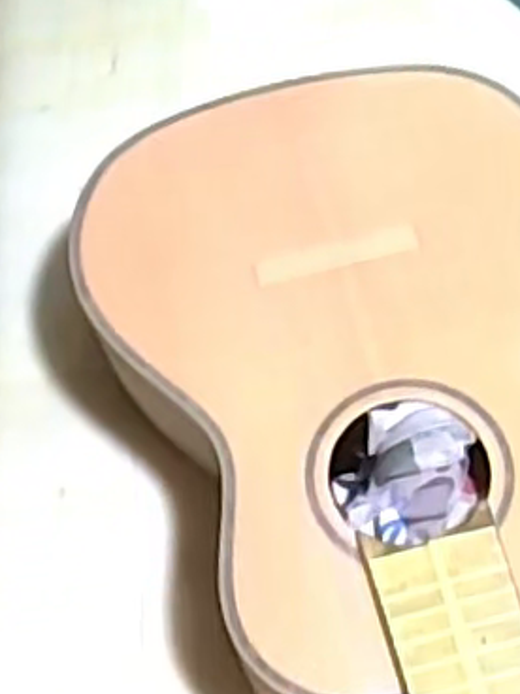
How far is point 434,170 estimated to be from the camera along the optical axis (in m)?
0.47

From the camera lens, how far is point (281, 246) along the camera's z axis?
47.2 cm

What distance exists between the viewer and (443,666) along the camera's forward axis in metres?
0.39

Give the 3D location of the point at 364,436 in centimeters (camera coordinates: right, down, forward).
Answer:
(4.0, 3.4, 44.3)

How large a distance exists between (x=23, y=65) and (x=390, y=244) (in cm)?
26.3

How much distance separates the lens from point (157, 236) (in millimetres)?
481

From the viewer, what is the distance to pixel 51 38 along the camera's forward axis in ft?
2.10

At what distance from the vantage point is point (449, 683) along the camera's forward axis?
383mm

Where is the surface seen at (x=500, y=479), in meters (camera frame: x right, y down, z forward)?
(0.086, 0.048, 0.417)

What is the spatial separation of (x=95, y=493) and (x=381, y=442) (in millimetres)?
137

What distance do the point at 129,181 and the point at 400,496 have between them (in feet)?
0.58

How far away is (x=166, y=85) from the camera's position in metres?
0.62

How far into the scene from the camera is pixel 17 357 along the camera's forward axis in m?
0.54

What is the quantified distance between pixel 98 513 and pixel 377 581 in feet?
0.49

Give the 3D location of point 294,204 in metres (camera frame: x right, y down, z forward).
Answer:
(0.014, -0.058, 0.478)

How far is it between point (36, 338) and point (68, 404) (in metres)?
0.04

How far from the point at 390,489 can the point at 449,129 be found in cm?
15.4

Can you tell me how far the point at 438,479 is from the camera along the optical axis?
42.1cm
